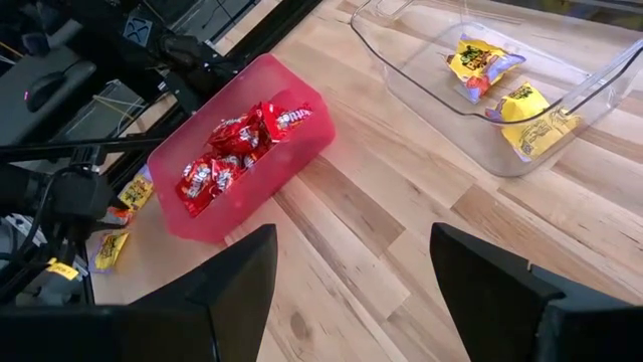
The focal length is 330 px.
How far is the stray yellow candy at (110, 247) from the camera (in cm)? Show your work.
True span ≈ 5.9 cm
Edges: (100, 269), (117, 234)
Apparent span = √((117 - 100)² + (269 - 234)²) = 39 px
Distance = focal length · true span / apparent span = 330 · 5.9 / 39 = 49.9 cm
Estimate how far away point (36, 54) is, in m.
1.088
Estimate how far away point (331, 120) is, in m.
0.429
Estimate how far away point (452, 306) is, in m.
0.091
